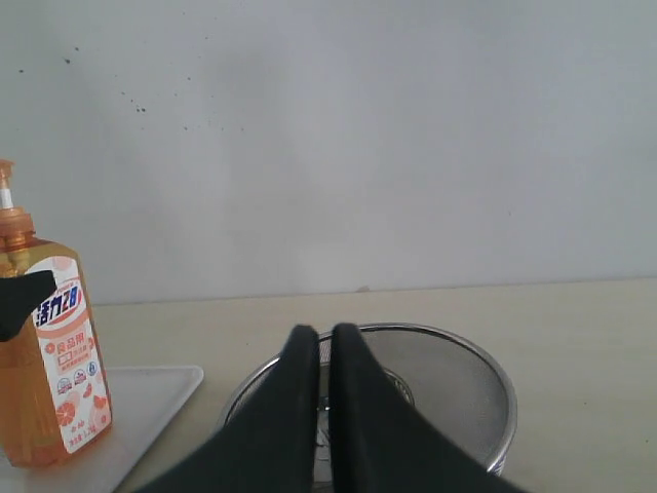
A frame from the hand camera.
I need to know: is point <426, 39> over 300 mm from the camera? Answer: yes
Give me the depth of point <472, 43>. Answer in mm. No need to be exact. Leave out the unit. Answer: 596
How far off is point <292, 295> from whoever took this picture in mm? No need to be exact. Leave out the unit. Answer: 782
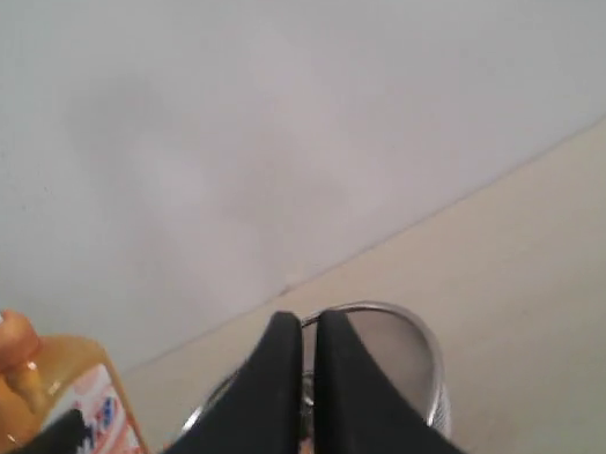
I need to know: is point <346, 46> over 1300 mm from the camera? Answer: no
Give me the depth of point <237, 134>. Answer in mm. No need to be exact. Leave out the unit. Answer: 667
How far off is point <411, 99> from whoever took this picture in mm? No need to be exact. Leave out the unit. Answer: 646
